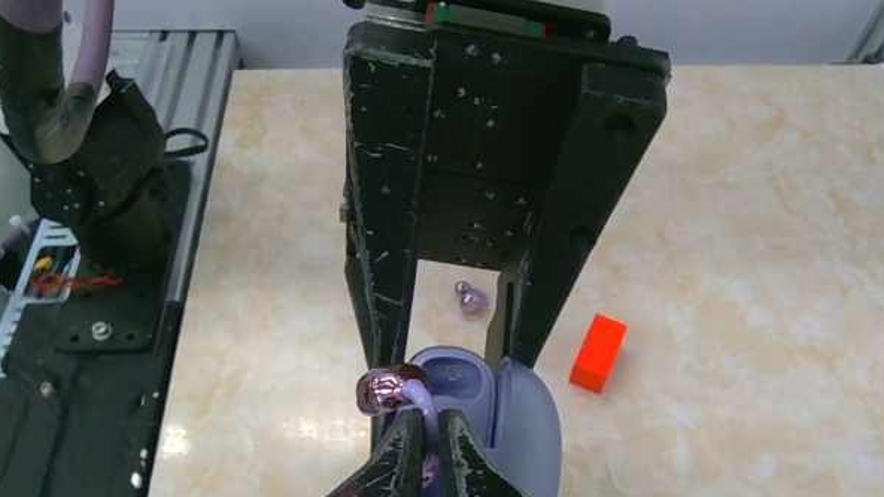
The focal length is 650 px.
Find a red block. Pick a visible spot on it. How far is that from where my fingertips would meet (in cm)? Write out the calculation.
Where the fingertips would meet: pixel (433, 426), depth ≈ 14.9 cm
Red block: pixel (597, 355), depth ≈ 45.7 cm
Forward = object depth - fingertip depth = 45.7 - 14.9 = 30.8 cm
Right of the fingertips ≈ 10.7 cm
Down from the fingertips ≈ -0.7 cm
Distance = √(forward² + right² + down²) = √(30.8² + 10.7² + (-0.7)²) = 32.6 cm
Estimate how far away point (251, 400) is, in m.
0.46
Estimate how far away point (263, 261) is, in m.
0.53
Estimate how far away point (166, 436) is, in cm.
44.1
